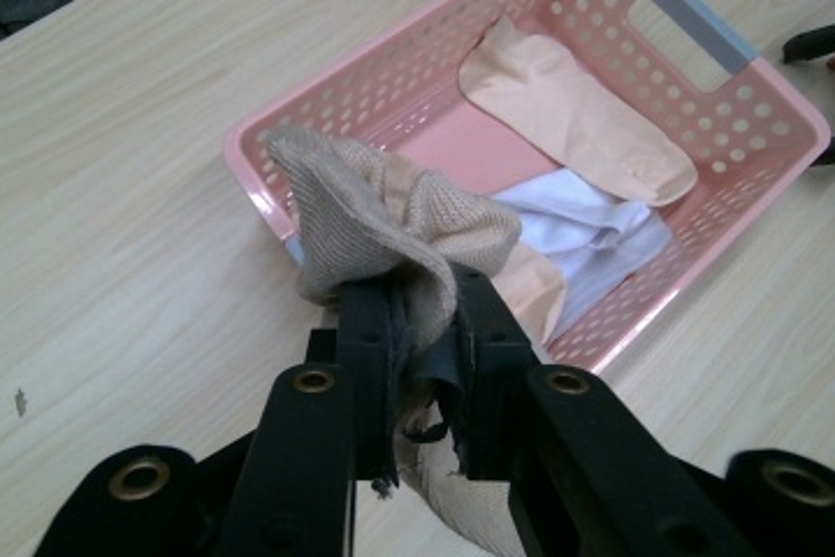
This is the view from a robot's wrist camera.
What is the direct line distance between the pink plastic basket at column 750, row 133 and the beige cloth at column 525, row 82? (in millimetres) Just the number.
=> 149
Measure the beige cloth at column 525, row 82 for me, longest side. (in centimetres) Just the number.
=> 17.9
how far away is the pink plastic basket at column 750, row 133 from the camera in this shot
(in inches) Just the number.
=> 12.7
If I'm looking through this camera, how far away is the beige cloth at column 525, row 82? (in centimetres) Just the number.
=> 37.3
